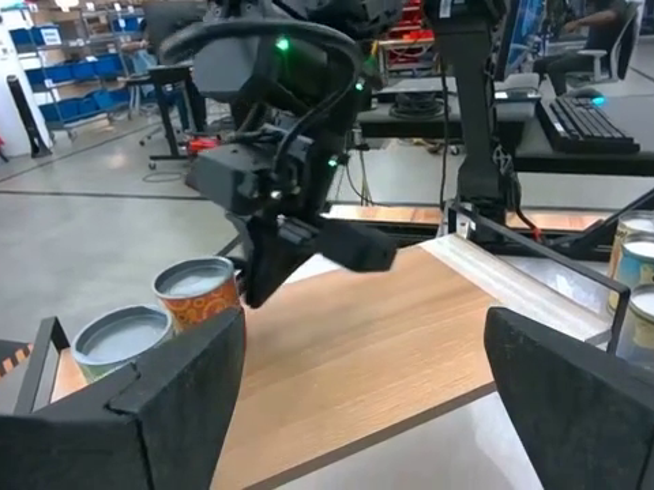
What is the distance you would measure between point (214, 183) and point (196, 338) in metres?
0.221

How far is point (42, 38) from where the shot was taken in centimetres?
523.2

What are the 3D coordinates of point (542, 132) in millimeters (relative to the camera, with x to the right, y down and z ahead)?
(528, -275, 1075)

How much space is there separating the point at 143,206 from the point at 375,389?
365.1 centimetres

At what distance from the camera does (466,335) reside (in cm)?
33.6

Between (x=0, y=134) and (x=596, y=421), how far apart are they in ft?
21.654

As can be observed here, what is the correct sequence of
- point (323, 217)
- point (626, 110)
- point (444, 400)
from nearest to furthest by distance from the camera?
point (444, 400) → point (323, 217) → point (626, 110)

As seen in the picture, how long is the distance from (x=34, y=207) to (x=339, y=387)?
14.368 ft

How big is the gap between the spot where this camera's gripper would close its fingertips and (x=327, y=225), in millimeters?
203

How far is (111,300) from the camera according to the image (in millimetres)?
2389

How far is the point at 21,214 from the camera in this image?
3720mm

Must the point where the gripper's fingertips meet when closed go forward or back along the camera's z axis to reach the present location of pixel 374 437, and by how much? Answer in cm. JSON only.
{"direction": "forward", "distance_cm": 15.8}

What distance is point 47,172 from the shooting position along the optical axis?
15.612ft

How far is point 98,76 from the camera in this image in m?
5.623

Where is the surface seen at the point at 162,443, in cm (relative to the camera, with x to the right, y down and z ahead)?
(-2.4, 2.9, 6.5)

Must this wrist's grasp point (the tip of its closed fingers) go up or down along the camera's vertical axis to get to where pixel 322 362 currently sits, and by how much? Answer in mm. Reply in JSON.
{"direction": "down", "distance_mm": 67}

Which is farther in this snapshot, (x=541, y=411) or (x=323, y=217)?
(x=323, y=217)

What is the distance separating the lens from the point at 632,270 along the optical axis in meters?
0.515

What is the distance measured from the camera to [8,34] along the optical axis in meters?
4.989

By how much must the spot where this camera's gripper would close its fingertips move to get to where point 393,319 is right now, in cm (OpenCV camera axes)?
(4.4, 4.1, 25.4)

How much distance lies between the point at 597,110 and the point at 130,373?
1317 mm

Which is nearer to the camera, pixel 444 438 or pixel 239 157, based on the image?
pixel 239 157

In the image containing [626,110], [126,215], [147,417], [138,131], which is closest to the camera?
[147,417]

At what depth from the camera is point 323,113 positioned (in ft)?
1.013

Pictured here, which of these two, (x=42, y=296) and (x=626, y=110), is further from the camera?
(x=42, y=296)

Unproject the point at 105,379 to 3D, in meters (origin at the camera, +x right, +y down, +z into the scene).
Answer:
(-0.034, 0.021, 0.068)
